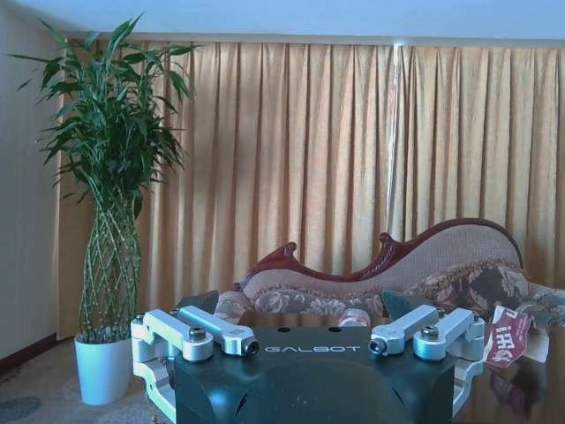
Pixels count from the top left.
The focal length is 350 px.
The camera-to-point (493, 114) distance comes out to 8.5 ft.
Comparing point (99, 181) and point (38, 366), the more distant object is point (38, 366).
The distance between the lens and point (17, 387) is 6.7 ft.
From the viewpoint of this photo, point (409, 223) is 8.5 ft away.
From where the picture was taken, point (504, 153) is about 8.4 ft away.
